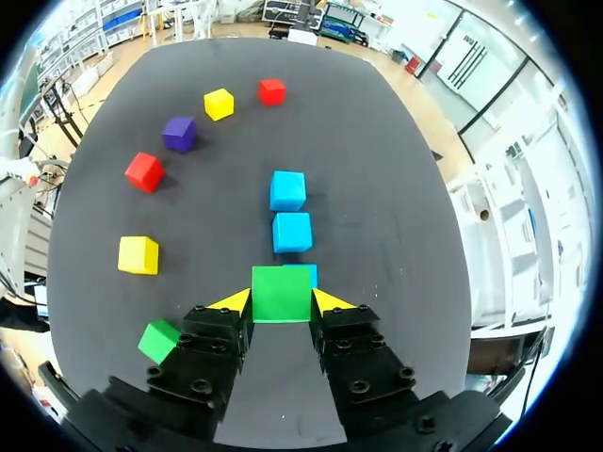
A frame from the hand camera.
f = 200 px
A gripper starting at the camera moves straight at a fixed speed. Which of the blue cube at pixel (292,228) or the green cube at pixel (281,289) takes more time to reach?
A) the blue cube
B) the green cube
A
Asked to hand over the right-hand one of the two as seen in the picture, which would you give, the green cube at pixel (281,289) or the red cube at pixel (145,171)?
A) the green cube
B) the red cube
A
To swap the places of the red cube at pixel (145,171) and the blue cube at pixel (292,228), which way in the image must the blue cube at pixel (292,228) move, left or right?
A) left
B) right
A
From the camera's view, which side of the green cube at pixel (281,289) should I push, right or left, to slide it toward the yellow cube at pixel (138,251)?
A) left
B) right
B
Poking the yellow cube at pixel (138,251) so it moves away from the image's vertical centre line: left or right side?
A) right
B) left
A
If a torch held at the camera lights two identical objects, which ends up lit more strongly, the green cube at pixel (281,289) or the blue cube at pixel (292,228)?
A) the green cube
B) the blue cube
A
